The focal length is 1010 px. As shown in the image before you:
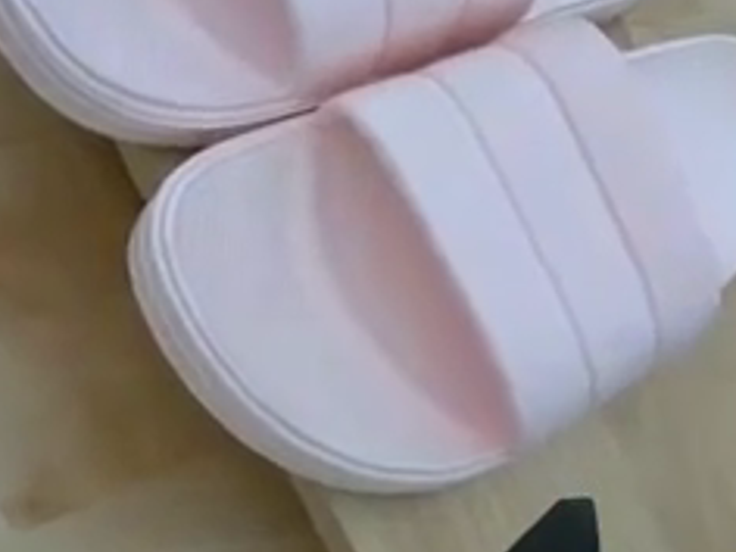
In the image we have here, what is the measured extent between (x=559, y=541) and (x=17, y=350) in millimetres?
208

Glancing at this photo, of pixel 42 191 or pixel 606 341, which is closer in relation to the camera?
pixel 606 341

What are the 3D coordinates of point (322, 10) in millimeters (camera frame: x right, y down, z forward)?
(-9, -58, 236)

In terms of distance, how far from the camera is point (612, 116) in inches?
9.81

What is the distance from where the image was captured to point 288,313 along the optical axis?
23.0 cm

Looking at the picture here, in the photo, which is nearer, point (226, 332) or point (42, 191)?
point (226, 332)

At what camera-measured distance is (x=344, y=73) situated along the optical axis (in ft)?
0.81

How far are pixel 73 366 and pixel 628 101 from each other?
0.511 feet

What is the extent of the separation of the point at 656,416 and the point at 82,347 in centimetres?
16.8

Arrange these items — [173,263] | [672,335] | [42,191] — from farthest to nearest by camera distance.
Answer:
[42,191] > [672,335] > [173,263]

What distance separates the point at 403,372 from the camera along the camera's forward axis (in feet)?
0.78

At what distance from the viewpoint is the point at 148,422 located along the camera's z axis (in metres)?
0.28

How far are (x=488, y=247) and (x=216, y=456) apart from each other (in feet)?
0.34

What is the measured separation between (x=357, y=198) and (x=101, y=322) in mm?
84

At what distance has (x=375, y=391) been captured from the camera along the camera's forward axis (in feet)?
0.76

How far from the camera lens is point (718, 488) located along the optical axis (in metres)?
0.31

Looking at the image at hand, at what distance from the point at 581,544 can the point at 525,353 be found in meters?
0.14

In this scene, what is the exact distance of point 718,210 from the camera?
1.020 feet

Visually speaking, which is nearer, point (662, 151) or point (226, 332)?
point (226, 332)

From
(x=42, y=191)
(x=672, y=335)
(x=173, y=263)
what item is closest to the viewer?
(x=173, y=263)

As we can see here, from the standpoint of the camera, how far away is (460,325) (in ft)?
0.76

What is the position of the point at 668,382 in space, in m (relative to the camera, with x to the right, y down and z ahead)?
(0.098, 0.034, 0.319)

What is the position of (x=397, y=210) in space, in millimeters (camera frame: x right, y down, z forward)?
(8, -15, 237)
